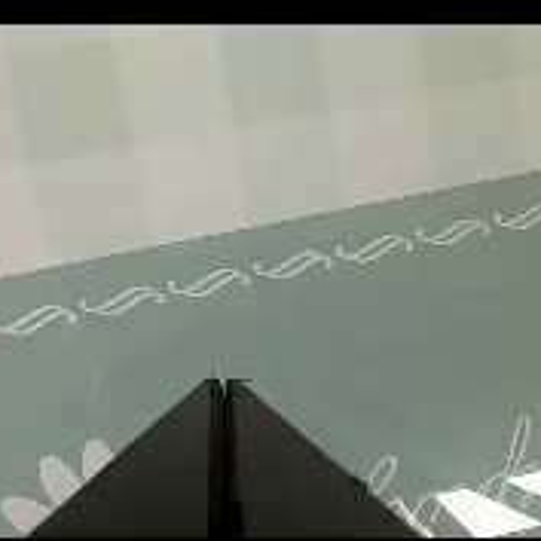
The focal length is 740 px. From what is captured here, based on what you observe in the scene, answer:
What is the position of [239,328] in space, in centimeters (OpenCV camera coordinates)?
(-1.2, 2.4, 29.7)

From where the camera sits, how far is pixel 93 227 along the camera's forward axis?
277mm

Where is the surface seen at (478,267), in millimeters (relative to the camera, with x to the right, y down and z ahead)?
(88, -1, 318)

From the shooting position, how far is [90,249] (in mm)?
278

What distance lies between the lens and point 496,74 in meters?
0.31

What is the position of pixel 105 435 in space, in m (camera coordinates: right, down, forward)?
(-0.066, 0.066, 0.290)

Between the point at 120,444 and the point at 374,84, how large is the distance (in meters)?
0.18

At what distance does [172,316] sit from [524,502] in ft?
0.61

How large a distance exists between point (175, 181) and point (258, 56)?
57mm

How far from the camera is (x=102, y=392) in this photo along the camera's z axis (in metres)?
0.29

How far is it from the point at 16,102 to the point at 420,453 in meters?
0.22

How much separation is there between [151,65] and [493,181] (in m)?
0.15

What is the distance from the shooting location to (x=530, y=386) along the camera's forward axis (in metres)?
0.33

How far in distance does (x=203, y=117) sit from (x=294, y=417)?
0.421ft

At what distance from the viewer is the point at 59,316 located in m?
0.28

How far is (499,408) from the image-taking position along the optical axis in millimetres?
331

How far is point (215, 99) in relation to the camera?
0.28 metres

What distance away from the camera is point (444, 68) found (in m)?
0.30
